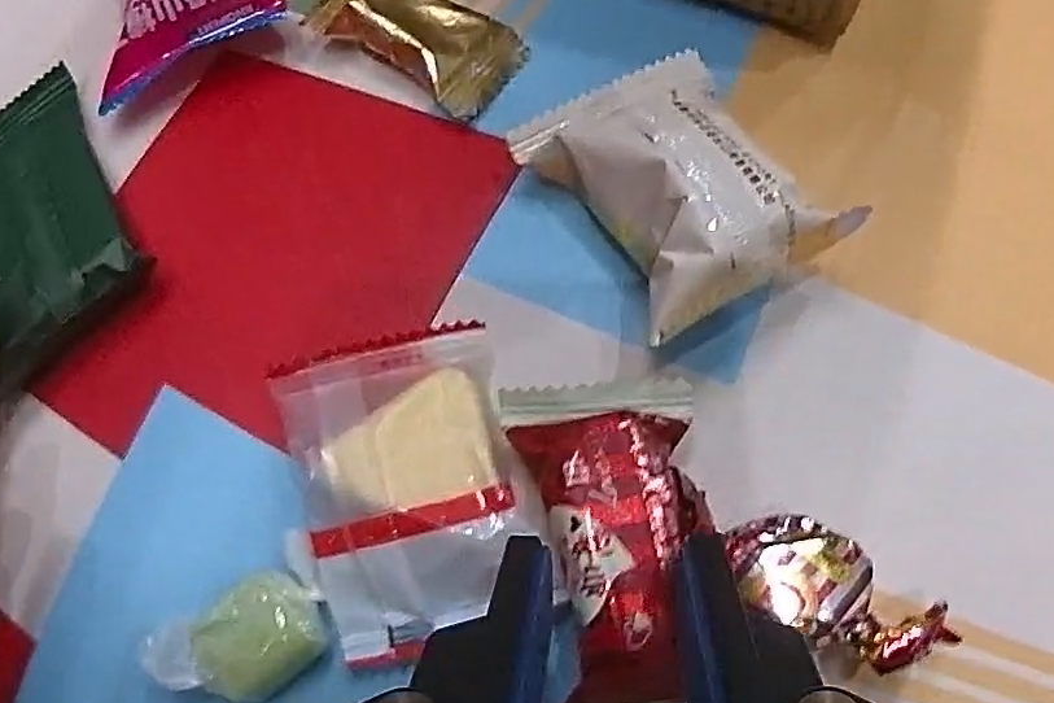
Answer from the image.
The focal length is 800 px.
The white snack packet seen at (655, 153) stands 30 mm high.
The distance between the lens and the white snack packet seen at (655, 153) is 148 mm.
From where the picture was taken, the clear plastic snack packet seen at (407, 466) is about 140 mm away.
